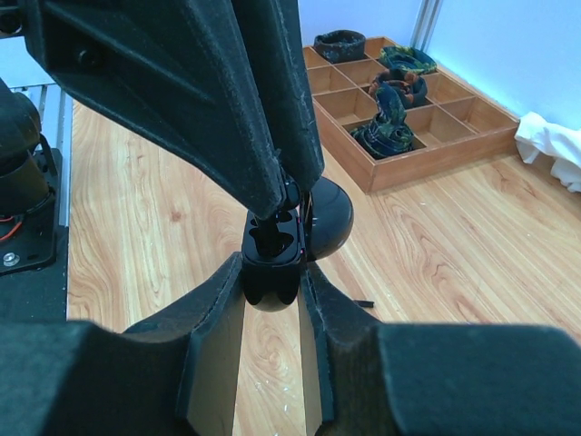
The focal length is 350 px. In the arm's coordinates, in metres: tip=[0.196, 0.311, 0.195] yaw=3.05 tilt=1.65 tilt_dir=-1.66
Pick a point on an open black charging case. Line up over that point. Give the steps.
Open black charging case: pixel (271, 247)
Where the gripper would land: (272, 262)
Error right in the picture ≈ -0.001 m
Error up in the picture ≈ -0.016 m, after correcting for the viewing angle (in raw pixels, the point is above the landing spot)
Picture right, in the arm's axes = (cos(yaw), sin(yaw)) = (cos(3.05), sin(3.05)) = (-0.996, 0.091)
Picture up, in the arm's axes = (-sin(yaw), cos(yaw)) = (-0.091, -0.996)
Move = error right × picture right + error up × picture up = -0.001 × (-0.996, 0.091) + (-0.016) × (-0.091, -0.996) = (0.002, 0.016) m
New position = tip + move = (0.196, 0.311) + (0.002, 0.016) = (0.198, 0.327) m
Length of the move = √(0.002² + 0.016²) = 0.016 m
Lined up before moving (within 0.02 m)? 0.016 < 0.02, so yes
